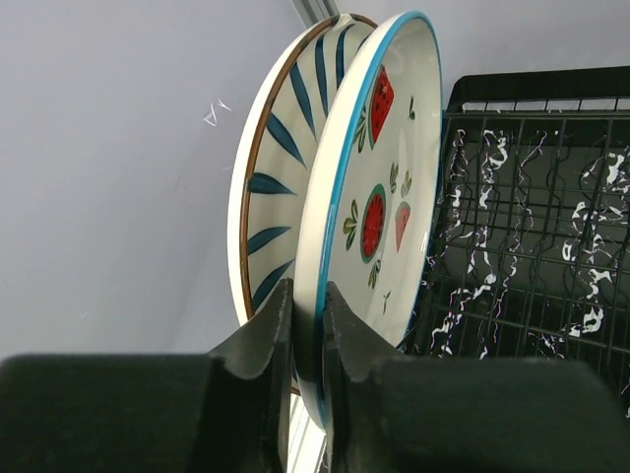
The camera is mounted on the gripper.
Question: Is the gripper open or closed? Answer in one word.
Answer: Closed

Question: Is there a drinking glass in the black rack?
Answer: No, there isn't.

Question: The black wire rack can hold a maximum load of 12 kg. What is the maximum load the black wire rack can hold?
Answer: The black wire rack can hold a maximum load of 12 kg.

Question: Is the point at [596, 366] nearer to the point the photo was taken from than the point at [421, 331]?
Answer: Yes

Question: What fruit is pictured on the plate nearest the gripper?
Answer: Watermelon

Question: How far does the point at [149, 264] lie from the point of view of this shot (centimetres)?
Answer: Roughly 31.5 centimetres

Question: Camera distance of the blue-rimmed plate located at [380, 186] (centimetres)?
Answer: Roughly 20.8 centimetres

